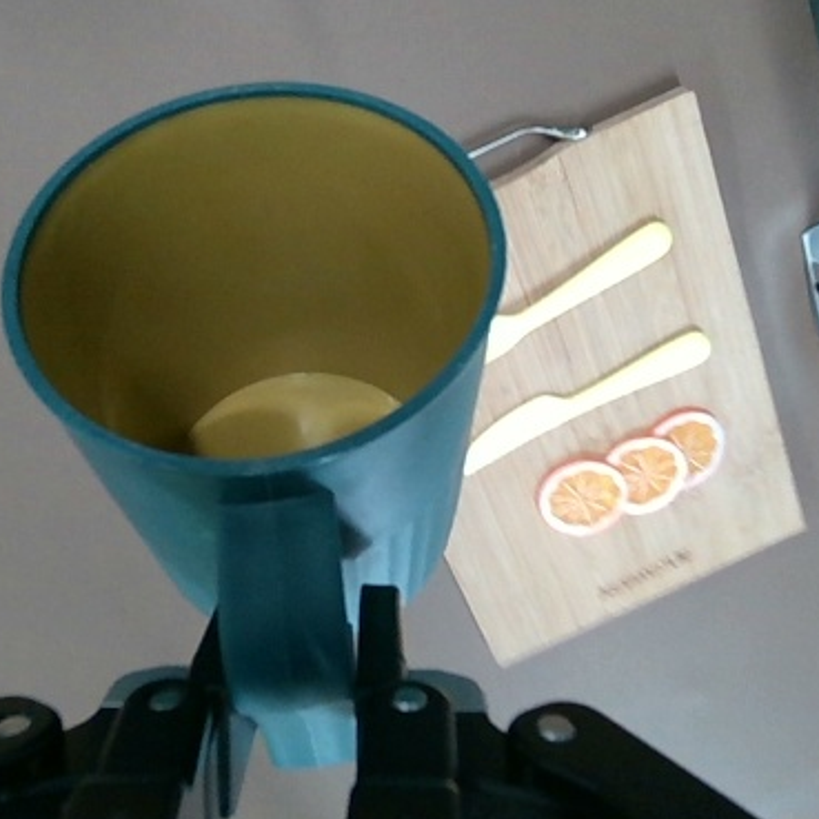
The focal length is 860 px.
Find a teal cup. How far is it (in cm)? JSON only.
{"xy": [254, 282], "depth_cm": 18.0}
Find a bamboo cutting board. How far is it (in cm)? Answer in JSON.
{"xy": [540, 587], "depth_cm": 59.5}
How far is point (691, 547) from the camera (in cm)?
60.3
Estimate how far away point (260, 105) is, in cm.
15.2
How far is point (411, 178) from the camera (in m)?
0.150
